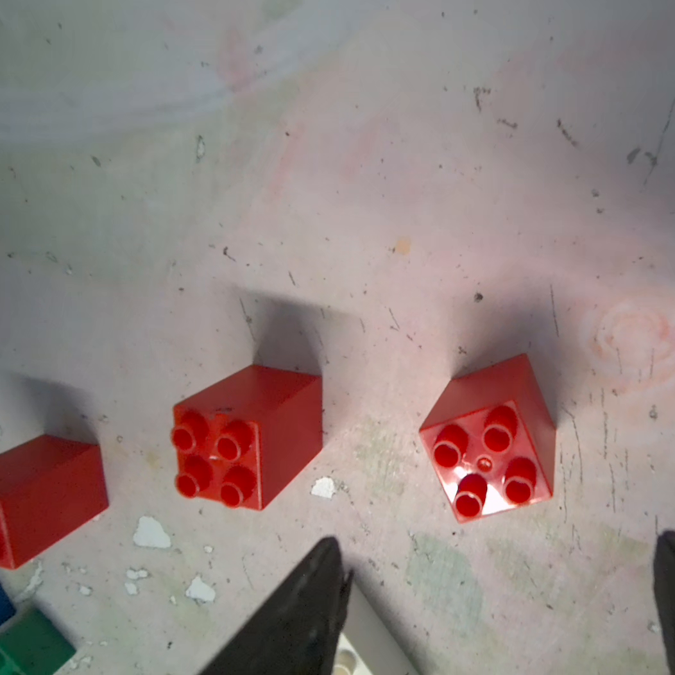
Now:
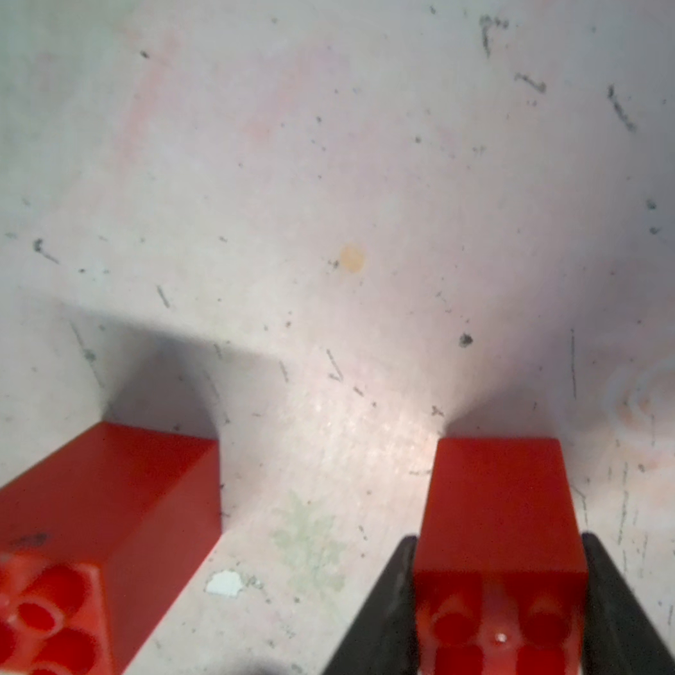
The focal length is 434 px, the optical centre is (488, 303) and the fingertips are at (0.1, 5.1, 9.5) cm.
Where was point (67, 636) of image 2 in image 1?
[239, 470]
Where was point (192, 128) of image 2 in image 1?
[311, 173]
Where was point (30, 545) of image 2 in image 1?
[223, 411]
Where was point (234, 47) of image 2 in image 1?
[335, 124]
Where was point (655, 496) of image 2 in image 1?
[629, 416]
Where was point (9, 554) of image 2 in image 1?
[213, 415]
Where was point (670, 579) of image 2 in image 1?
[651, 490]
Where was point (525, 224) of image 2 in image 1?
[511, 214]
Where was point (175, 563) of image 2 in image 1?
[295, 452]
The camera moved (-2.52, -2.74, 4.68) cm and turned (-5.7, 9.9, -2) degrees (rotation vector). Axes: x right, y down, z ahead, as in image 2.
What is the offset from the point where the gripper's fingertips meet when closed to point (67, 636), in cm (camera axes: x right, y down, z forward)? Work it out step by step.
In image 1: (239, 470)
Lens distortion: small
With the camera's turn undone = (239, 470) rotated by (5.7, -9.9, 2) degrees = (133, 429)
Shift in y = 429 − 636 = -207 px
Pixels from centre = 429 − 303 = 126 px
Depth = (focal length × move down − pixels from centre × move ahead) / shift = (434 × (-2.74) − 126 × 4.68) / (-207) = (-1189.16 − 589.68) / (-207) = -1778.84 / (-207) = 8.6 cm
Right of the camera ≈ -8.4 cm
Down from the camera ≈ 6.2 cm
From the fingertips = (right, down, depth) − fingertips = (-8.4, 6.2, 8.6) − (0.1, 5.1, 9.5) = (-8.5, 1.1, -0.9) cm
Is that point where the fingertips would close? no
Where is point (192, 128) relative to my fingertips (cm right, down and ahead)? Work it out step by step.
In image 1: (311, 173)
Lens distortion: small
With the camera's turn undone = (311, 173) rotated by (5.7, -9.9, 2) degrees = (213, 101)
Shift in y = 101 − 128 = -27 px
Pixels from centre = 101 − 303 = -202 px
Depth = (focal length × move down − pixels from centre × move ahead) / shift = (434 × (-2.74) − (-202) × 4.68) / (-27) = (-1189.16 − (-945.36)) / (-27) = -243.8 / (-27) = 9.0 cm
Right of the camera ≈ -6.2 cm
Down from the camera ≈ -3.4 cm
From the fingertips = (right, down, depth) − fingertips = (-6.2, -3.4, 9.0) − (0.1, 5.1, 9.5) = (-6.3, -8.5, -0.5) cm
Is that point where the fingertips would close? no
